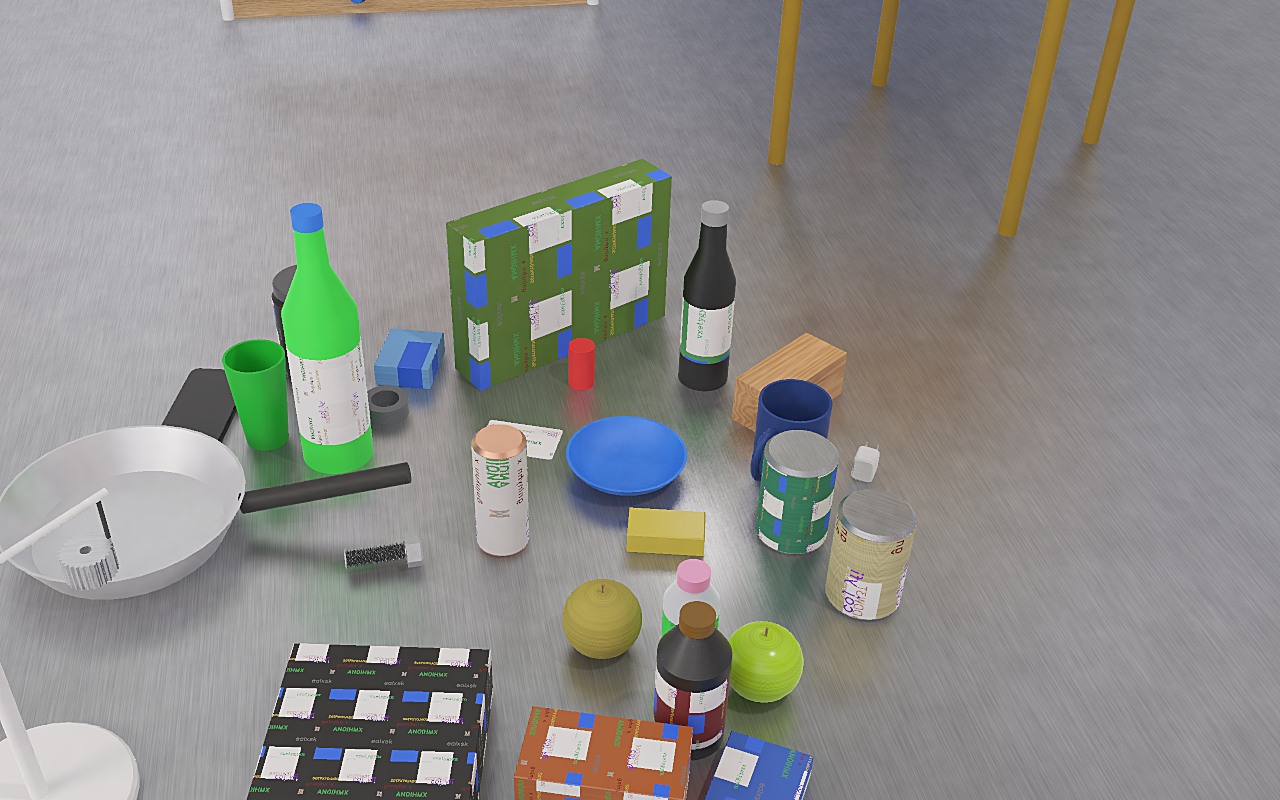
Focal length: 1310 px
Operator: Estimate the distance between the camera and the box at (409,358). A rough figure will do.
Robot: 1.6 m
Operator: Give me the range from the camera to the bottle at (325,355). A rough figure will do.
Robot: 1.3 m
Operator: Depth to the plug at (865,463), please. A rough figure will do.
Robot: 1.4 m
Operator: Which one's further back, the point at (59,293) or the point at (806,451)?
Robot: The point at (59,293)
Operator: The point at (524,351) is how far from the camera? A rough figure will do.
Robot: 1.6 m
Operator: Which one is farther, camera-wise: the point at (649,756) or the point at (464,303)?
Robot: The point at (464,303)
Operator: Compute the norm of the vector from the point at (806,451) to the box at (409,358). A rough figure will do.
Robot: 0.5 m
